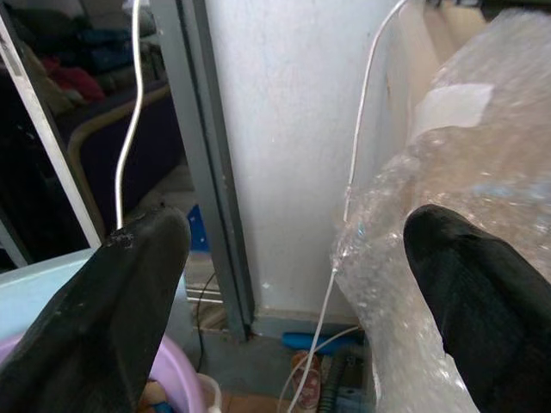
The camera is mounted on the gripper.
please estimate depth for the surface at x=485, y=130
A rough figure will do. 6 in
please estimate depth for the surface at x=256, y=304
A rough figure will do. 37 in
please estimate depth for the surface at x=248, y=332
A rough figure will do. 38 in
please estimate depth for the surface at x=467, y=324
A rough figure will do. 3 in
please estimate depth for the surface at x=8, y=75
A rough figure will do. 33 in
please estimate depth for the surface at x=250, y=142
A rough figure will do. 28 in
